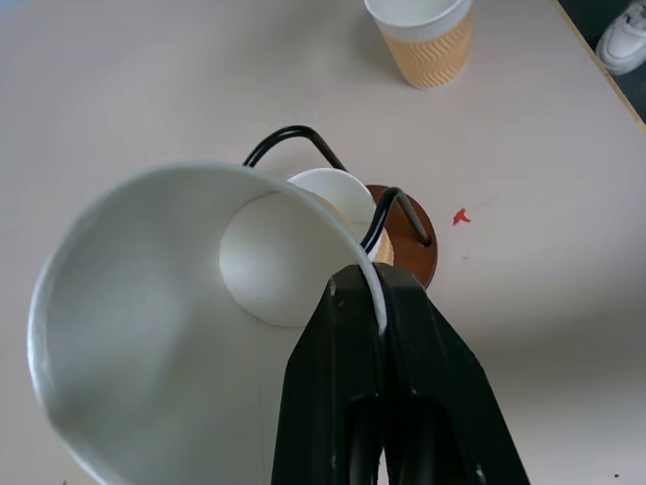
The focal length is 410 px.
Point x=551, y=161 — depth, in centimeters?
approximately 28.8 cm
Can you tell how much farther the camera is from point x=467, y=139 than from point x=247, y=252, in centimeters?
approximately 16.7 cm
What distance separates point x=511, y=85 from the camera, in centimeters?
approximately 30.9 cm
